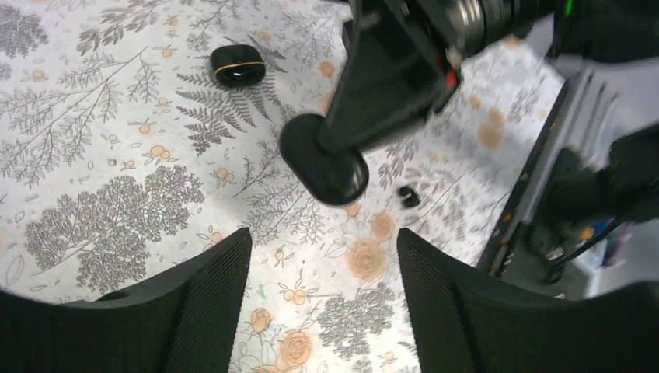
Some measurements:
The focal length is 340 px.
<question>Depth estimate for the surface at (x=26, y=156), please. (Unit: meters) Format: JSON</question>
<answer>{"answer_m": 0.265}</answer>
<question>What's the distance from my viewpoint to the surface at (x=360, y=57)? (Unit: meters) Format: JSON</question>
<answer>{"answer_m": 0.201}</answer>
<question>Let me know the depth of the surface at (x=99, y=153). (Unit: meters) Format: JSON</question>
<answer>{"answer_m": 0.284}</answer>
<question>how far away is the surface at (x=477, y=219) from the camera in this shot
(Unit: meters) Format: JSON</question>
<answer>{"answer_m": 0.403}</answer>
